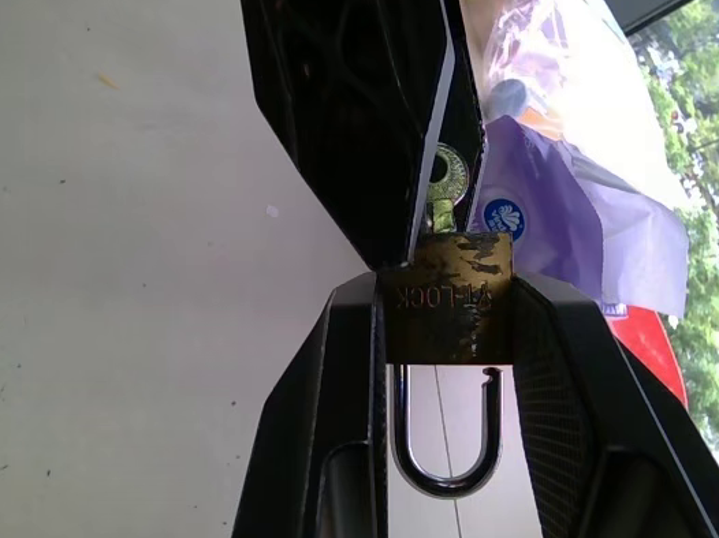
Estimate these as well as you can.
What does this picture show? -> Black gripper fingers hold a padlock with a key in it above a pale surface, with plastic packaging and green foliage in the background.
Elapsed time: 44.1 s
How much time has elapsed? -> The elapsed time is 44.1 s.
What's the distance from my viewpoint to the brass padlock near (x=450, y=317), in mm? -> Seen from the camera, the brass padlock near (x=450, y=317) lies at a depth of 95 millimetres.
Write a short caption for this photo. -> A robotic gripper grasps an open padlock with its key inserted.
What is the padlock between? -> The padlock is between the black gripper fingers.
